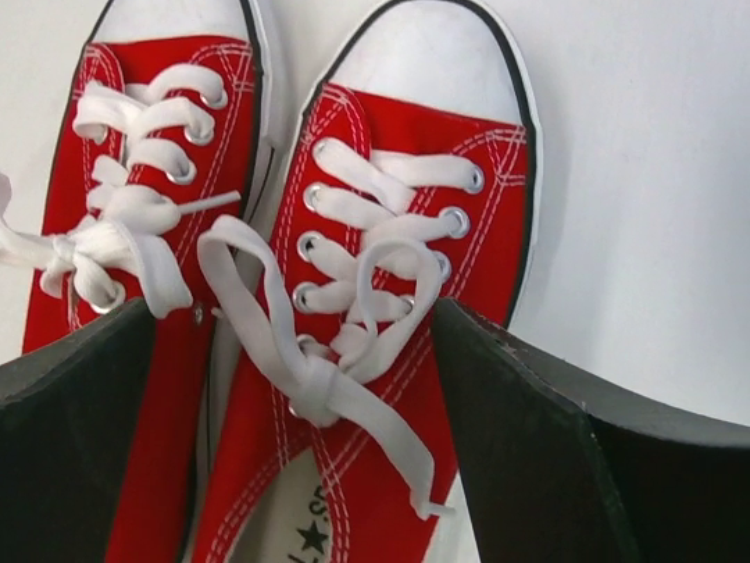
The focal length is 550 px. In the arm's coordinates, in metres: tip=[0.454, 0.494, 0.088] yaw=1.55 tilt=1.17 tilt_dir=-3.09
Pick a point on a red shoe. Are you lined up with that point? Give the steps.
Red shoe: at (414, 174)
Spot straight below the gripper: (292, 308)
Error right in the image: about 0.035 m
Error up in the image: about 0.042 m
Image right, in the arm's axes = (cos(yaw), sin(yaw)) = (cos(1.55), sin(1.55)) = (0.021, 1.000)
Image up, in the arm's axes = (-sin(yaw), cos(yaw)) = (-1.000, 0.021)
Move = error right * image right + error up * image up = 0.035 * (0.021, 1.000) + 0.042 * (-1.000, 0.021) = (-0.041, 0.036) m
Target = tip + move = (0.454, 0.494) + (-0.041, 0.036) = (0.413, 0.530) m
Distance to move = sqrt((-0.041)^2 + 0.036^2) = 0.055 m
Lined up (within 0.02 m)? 0.055 >= 0.02, so no
